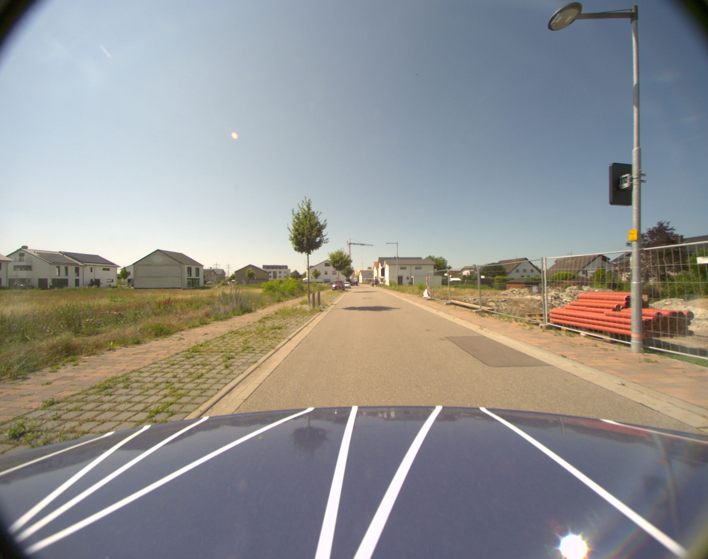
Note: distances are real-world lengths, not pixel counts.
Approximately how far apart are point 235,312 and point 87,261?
80679mm

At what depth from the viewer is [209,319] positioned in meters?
8.93

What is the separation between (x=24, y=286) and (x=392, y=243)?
2789 inches

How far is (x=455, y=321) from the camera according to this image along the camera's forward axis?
9279 mm

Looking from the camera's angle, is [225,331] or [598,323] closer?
[598,323]

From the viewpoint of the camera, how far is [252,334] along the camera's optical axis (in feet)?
25.1

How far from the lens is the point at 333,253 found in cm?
3338

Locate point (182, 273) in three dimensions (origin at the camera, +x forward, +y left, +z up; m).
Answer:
(59.98, 41.71, 2.04)

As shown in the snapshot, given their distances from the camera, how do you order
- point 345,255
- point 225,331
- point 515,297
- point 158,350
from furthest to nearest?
point 345,255 → point 515,297 → point 225,331 → point 158,350

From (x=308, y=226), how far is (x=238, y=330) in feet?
22.7

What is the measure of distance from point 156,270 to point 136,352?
69.7 m

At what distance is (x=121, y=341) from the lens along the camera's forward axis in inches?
229

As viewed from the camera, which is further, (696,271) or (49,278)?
(49,278)

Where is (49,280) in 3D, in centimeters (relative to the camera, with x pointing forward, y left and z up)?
(5464, 6731, 49)

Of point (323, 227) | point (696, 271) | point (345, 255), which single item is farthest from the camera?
point (345, 255)

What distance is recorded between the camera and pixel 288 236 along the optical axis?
1385 centimetres

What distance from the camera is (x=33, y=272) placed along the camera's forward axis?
5398cm

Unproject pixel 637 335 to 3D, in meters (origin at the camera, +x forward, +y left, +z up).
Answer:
(4.58, -5.19, -0.99)

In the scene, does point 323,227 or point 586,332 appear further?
point 323,227

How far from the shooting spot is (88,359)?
496 cm

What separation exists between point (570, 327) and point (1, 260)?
81.8 metres

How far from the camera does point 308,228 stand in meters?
13.3

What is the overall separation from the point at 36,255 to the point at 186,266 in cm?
2924
